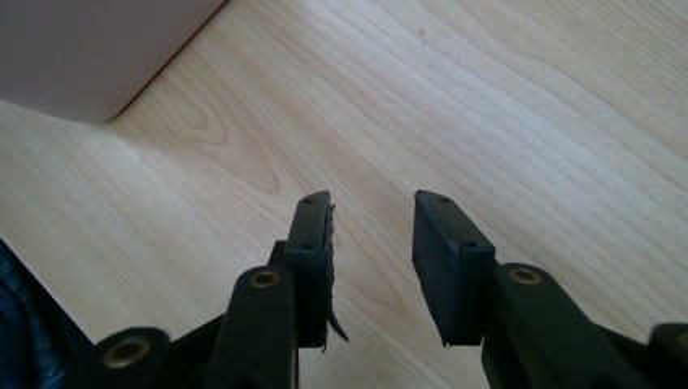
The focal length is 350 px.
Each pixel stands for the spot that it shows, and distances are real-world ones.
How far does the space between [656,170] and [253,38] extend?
19.6 cm

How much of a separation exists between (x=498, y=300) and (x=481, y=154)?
0.352 ft

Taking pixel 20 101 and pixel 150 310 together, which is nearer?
pixel 20 101

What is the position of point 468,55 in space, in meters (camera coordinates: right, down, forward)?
(0.059, -0.065, 0.166)

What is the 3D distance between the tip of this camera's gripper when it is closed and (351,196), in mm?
54

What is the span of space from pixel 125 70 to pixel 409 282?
0.535 ft

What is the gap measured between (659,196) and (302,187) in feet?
0.515

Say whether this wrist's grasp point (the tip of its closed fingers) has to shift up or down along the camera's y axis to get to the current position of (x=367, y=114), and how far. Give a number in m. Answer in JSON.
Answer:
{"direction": "up", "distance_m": 0.045}

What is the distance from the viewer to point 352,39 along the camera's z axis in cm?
17.3

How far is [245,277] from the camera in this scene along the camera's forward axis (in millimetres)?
70

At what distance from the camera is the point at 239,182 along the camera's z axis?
172 mm

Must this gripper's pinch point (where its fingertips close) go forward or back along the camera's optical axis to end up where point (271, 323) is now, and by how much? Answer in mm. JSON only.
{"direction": "back", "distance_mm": 55}

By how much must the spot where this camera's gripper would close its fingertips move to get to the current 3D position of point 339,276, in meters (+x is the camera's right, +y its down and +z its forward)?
(-0.010, 0.031, 0.050)

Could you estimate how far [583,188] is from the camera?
155 millimetres

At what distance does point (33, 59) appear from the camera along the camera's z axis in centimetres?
12.9

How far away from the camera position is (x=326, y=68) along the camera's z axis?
0.567 ft

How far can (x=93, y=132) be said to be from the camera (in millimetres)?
183

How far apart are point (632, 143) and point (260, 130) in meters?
0.170

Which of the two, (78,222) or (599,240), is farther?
(78,222)

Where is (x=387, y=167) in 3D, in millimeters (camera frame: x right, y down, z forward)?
(20, -12, 165)

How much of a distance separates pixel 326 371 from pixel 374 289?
1.69 inches

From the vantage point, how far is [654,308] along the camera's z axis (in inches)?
5.81

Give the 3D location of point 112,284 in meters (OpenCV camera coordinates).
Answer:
(-0.115, 0.045, 0.174)

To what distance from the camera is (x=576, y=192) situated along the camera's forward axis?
0.510 feet

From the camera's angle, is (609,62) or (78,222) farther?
(78,222)
